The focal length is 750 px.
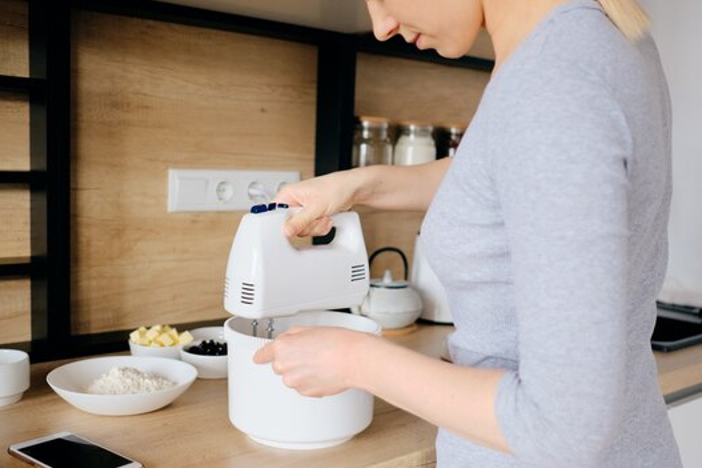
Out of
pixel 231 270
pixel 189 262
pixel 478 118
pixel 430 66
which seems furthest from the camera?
pixel 430 66

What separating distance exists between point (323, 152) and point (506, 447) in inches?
46.1

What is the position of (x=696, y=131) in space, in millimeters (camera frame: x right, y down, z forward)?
(974, -290, 2094)

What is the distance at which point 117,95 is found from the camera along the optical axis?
1458 mm

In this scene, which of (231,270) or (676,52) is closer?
(231,270)

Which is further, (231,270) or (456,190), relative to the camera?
(231,270)

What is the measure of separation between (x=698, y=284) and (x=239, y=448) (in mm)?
1564

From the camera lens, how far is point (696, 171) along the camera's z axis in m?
2.10

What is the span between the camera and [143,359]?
1.27 meters

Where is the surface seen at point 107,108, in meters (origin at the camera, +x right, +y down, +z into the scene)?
(-0.47, -0.24, 1.45)

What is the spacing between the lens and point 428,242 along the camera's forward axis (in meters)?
0.78

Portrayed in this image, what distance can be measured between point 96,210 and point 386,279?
0.64 m

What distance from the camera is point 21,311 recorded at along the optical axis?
140 centimetres

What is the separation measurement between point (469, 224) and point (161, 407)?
66 cm

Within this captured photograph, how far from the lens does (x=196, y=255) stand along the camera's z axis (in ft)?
5.27

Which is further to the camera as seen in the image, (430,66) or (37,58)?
(430,66)

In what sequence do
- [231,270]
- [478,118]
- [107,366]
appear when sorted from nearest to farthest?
[478,118] < [231,270] < [107,366]

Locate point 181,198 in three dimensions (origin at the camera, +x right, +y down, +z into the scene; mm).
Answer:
(-349, -74, 1552)

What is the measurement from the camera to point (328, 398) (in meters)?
1.01

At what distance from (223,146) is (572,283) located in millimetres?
1164

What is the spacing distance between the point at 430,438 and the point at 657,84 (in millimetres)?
611

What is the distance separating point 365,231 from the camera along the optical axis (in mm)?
1908

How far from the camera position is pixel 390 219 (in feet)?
6.41
